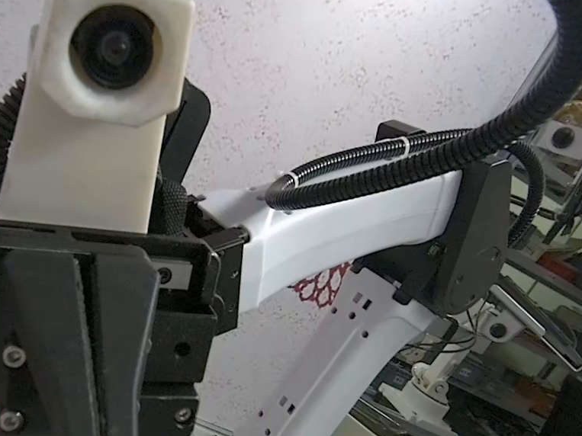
Input: distance camera the spot at pixel (x=303, y=234)
Output: 12.3 inches
Input: distance camera the spot at pixel (x=413, y=222)
Output: 15.4 inches
Input: distance camera the spot at pixel (x=24, y=7)
Output: 22.7 inches
Input: distance camera the spot at pixel (x=406, y=33)
Output: 29.4 inches
